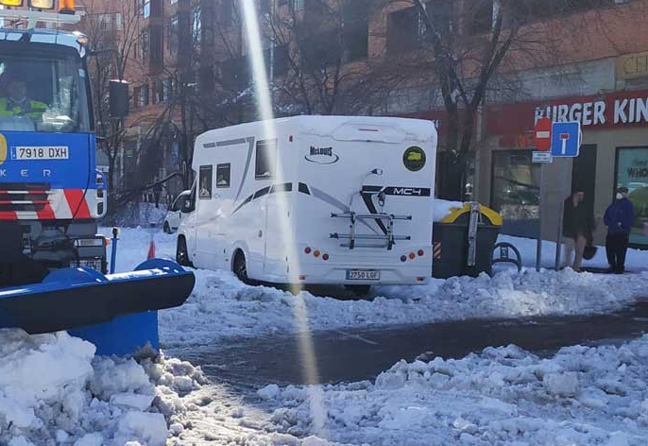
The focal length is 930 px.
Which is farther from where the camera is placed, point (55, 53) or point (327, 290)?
point (327, 290)

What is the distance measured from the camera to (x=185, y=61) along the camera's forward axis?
36.4 meters

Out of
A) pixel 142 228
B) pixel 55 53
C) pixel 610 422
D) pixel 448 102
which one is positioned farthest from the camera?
pixel 142 228

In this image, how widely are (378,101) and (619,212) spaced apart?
9248 mm

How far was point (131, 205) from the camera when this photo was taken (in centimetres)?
3538

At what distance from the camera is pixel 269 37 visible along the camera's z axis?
3009 cm

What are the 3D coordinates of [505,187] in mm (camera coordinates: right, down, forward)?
(6035, -1180, 32112)

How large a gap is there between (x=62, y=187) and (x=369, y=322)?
18.9 ft

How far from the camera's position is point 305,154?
14249 mm

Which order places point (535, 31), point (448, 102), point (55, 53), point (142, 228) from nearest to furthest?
1. point (55, 53)
2. point (448, 102)
3. point (535, 31)
4. point (142, 228)

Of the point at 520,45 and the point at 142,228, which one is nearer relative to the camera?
the point at 520,45

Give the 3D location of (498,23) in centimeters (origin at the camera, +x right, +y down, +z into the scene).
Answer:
(403, -467, 2243)

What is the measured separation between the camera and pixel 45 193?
8322 millimetres

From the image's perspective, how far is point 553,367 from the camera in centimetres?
874

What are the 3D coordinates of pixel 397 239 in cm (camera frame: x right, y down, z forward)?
(113, 26, 1491)

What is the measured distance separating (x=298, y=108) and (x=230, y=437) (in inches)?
911

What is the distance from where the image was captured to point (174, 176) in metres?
23.6

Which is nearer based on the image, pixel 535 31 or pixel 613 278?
pixel 613 278

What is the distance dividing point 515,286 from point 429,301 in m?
2.13

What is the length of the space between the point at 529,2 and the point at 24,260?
1792 centimetres

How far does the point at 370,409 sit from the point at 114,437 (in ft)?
7.23

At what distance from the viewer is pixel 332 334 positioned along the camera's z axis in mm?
11932

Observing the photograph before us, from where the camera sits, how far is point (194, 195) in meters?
18.1
